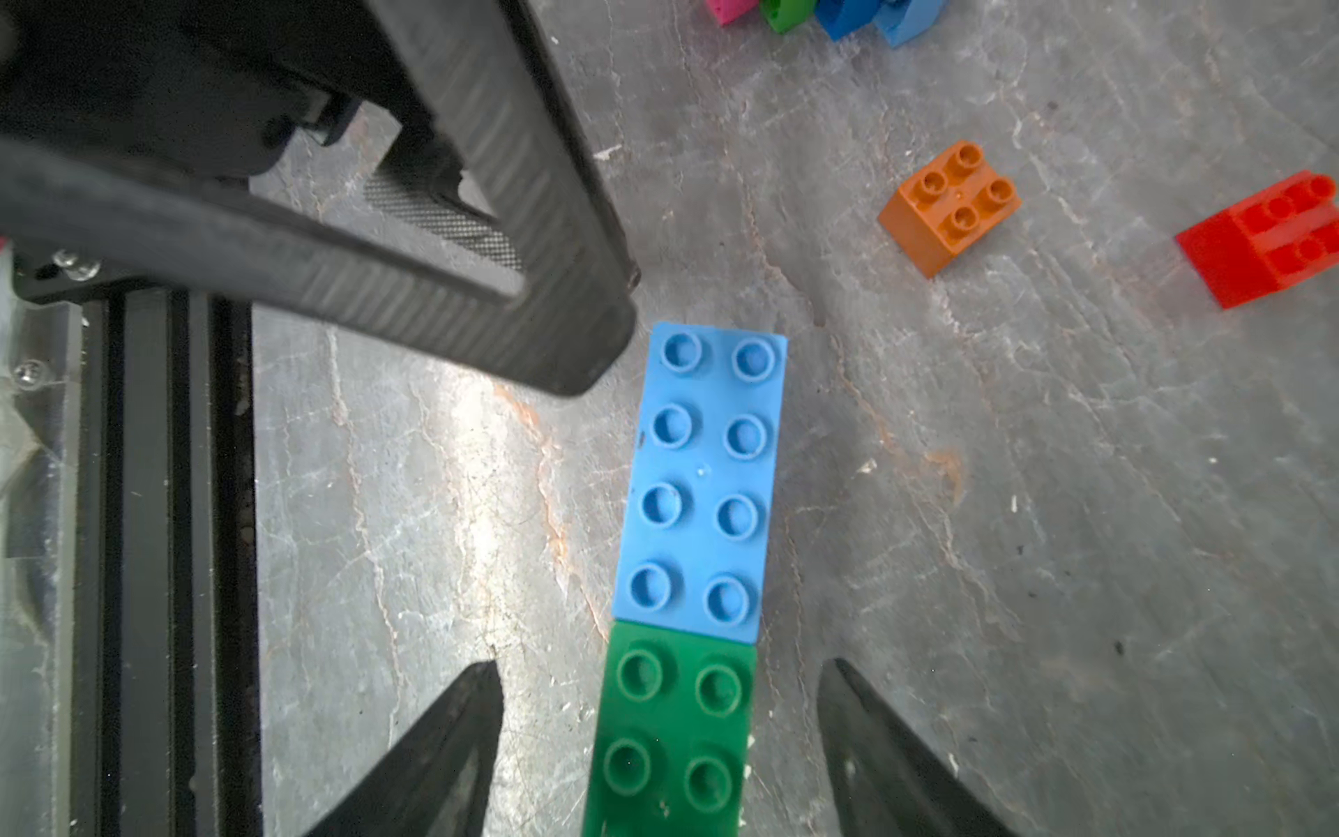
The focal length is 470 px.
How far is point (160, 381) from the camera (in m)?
0.20
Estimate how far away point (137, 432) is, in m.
0.20
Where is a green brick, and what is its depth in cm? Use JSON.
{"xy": [670, 732], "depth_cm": 9.5}
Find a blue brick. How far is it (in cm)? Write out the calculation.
Location: (698, 479)
Edges: (632, 472), (772, 490)
Apparent size = sqrt((772 - 632)**2 + (490 - 472)**2) = 141 px
Actual size ~ 3.1 cm
Distance = focal length * actual size / apparent size = 470 * 3.1 / 141 = 10.3 cm
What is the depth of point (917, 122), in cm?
19.7
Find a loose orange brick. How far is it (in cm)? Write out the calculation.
Location: (948, 206)
Edges: (920, 170), (976, 240)
Apparent size = sqrt((976 - 920)**2 + (240 - 170)**2) = 90 px
Actual size ~ 3.1 cm
Distance = focal length * actual size / apparent size = 470 * 3.1 / 90 = 16.2 cm
